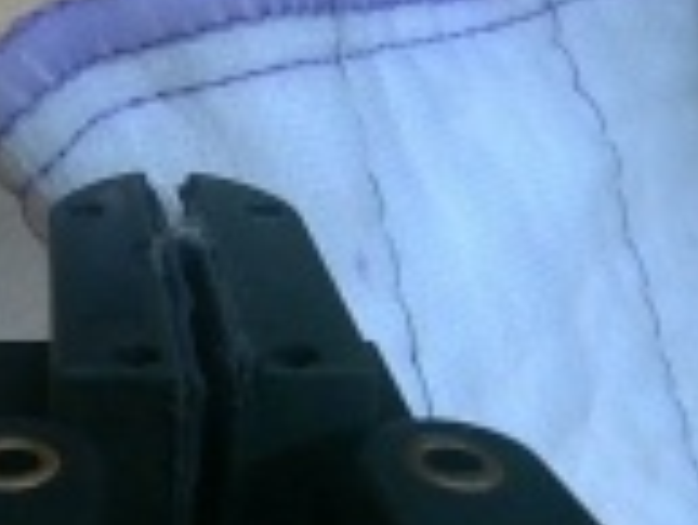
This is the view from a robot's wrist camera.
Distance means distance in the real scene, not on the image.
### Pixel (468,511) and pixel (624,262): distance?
8 cm

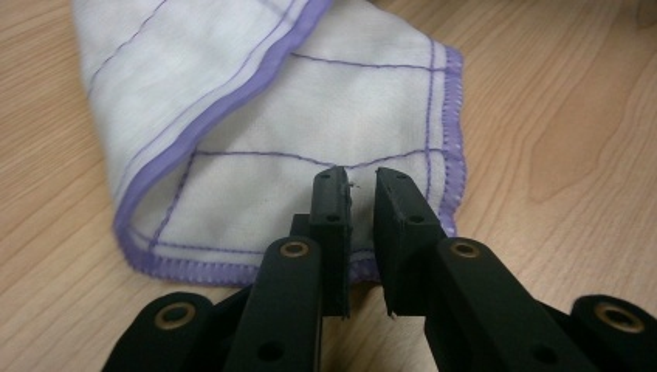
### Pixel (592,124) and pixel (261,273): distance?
15 cm

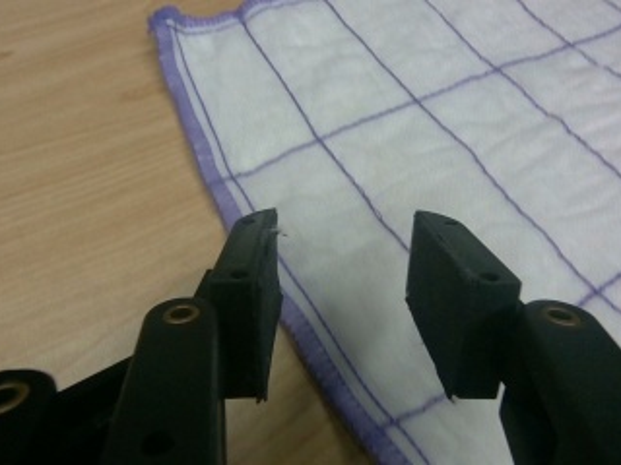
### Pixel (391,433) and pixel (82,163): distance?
14 cm

